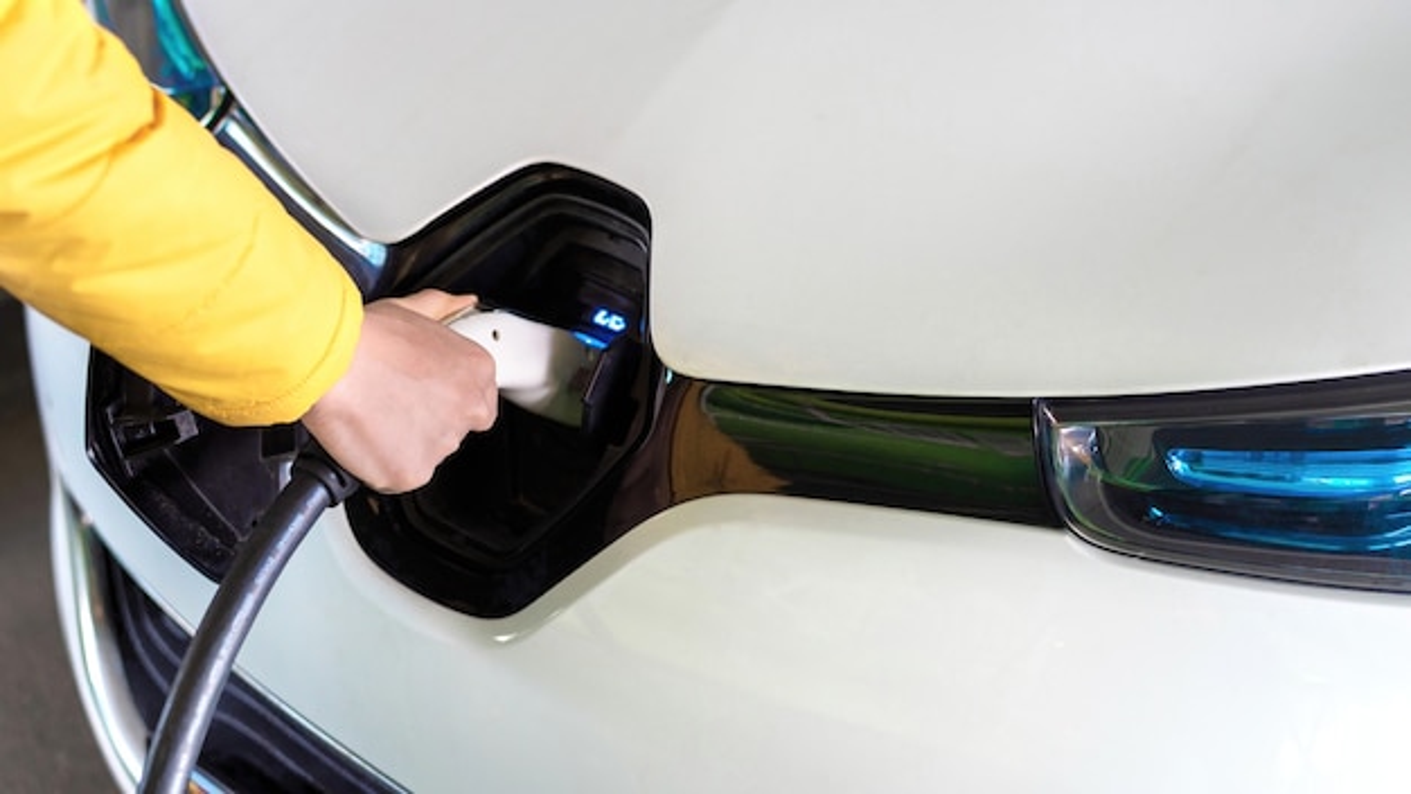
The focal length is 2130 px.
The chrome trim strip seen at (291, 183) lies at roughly 1.135 metres from the camera.
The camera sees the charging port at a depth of 1.119 metres.
